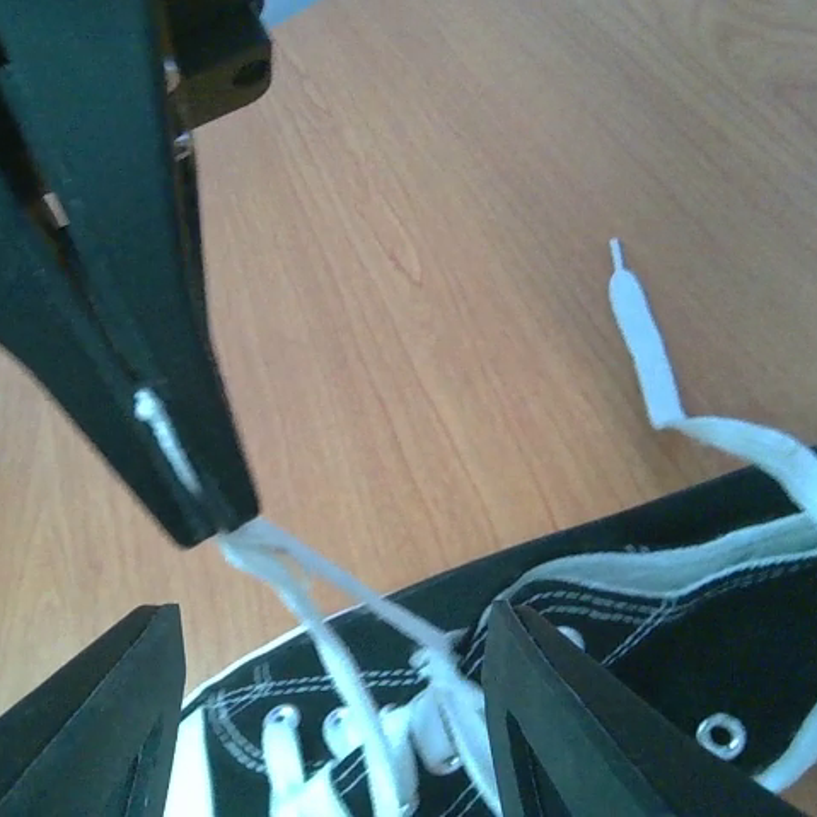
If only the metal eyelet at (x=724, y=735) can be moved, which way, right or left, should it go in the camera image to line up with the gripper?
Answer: left
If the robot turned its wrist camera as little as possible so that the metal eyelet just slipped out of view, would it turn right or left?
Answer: left
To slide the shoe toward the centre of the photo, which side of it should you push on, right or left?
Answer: right
